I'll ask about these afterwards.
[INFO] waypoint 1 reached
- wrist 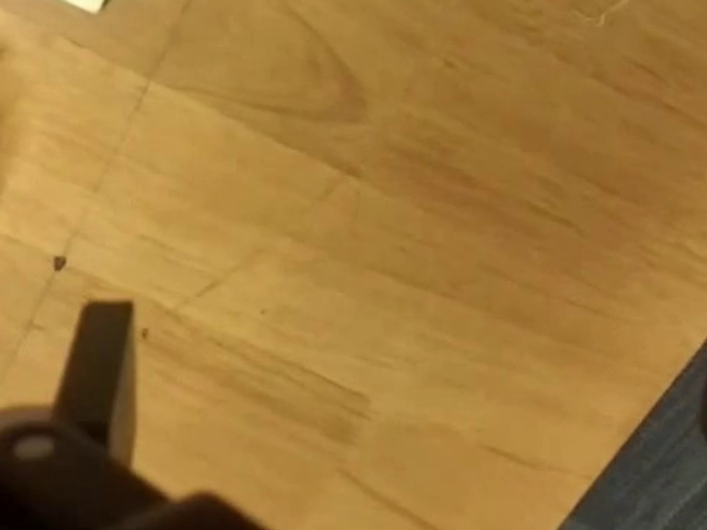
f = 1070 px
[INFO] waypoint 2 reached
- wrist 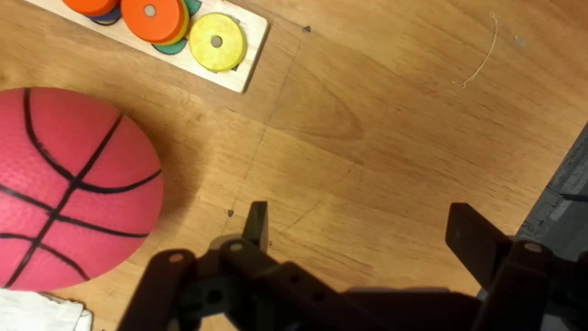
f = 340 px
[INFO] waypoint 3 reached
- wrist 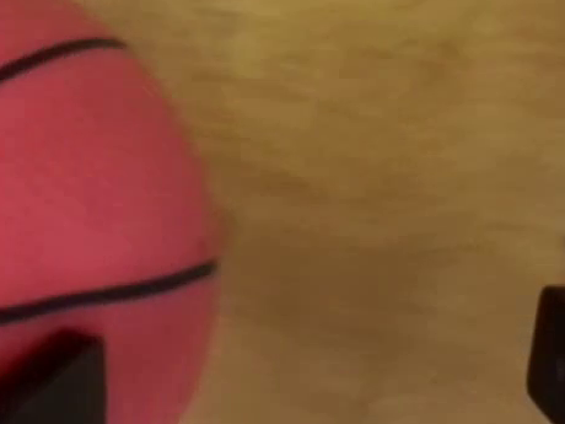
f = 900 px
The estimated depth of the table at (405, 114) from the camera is 23 centimetres.
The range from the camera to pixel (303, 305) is 24 centimetres.
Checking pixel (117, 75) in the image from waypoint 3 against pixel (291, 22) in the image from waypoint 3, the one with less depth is pixel (117, 75) in the image from waypoint 3.
